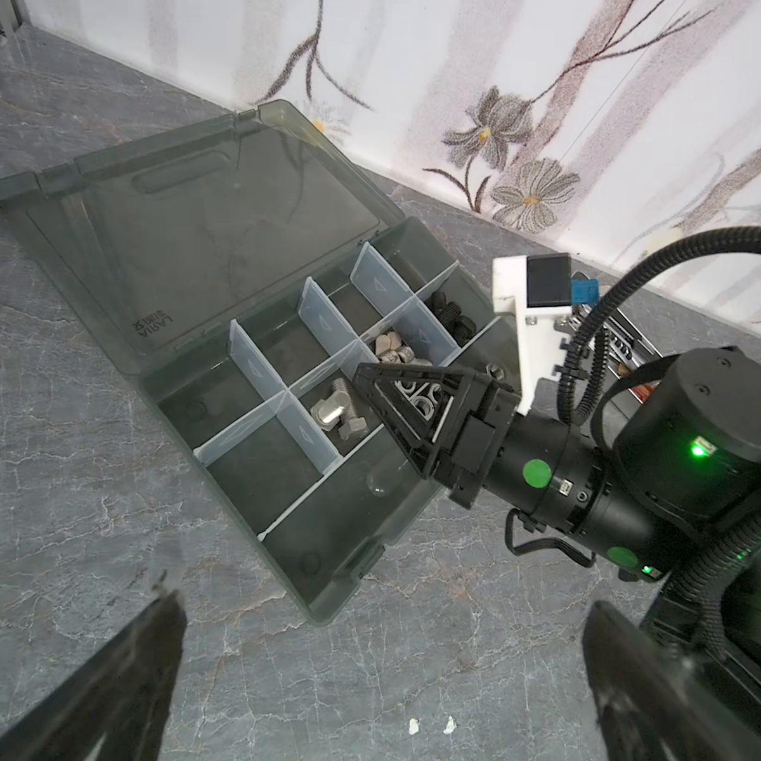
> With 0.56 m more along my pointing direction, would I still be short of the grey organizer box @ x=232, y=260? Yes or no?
no
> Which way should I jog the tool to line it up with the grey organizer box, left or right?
left
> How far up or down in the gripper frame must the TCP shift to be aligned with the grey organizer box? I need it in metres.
up by 0.001 m
